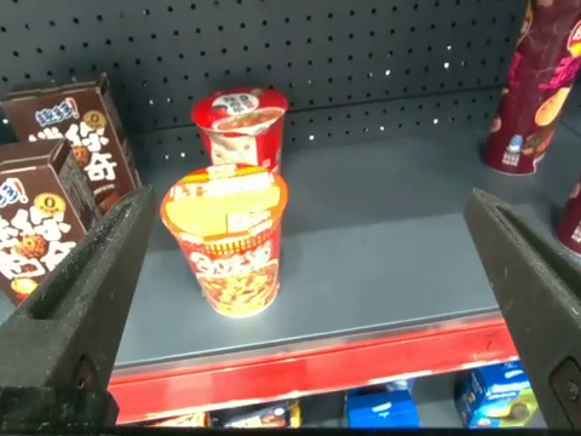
Say the depth of the noodle cup at (235, 242). I need it in meters. Reply in plain English.
The noodle cup at (235, 242) is at a depth of 0.265 metres.
So how far away from us is the point at (423, 154) in this picture, in meters? Reply in plain English.
By my estimate, the point at (423, 154) is 0.510 metres from the camera.
I'd like to know the distance between the point at (16, 218) and the noodle cup at (235, 242). I need it in meters. Reply in plain English.
Between the point at (16, 218) and the noodle cup at (235, 242), the distance is 0.160 metres.
What is the depth value of the point at (65, 114), in meters? Reply in plain English.
Looking through the camera, the point at (65, 114) is about 0.362 metres away.
Report the depth value at the point at (542, 350). I need it in meters. Reply in plain English.
The depth of the point at (542, 350) is 0.088 metres.
The point at (557, 211) and the point at (57, 258): which is further from the camera? Reply in plain English.
Checking the point at (557, 211) against the point at (57, 258), the farther from the camera turns out to be the point at (557, 211).
Say how far the point at (542, 350) is from the point at (57, 258). I need it in meters. Reply in plain English.
The point at (57, 258) lies at a distance from the point at (542, 350) of about 0.325 metres.
Would you say the point at (345, 164) or the point at (16, 218) is farther from the camera? Reply in plain English.
Looking at the point at (345, 164) and the point at (16, 218), the one further back is the point at (345, 164).
